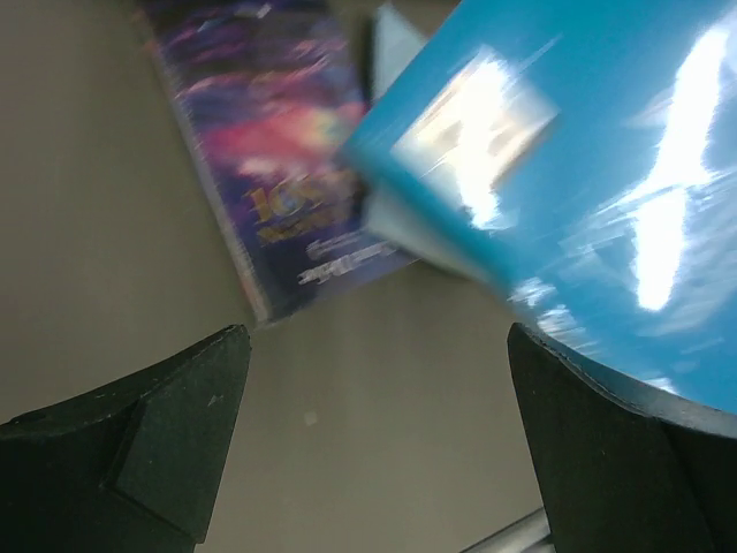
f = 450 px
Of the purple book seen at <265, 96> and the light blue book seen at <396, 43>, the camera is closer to the purple book.
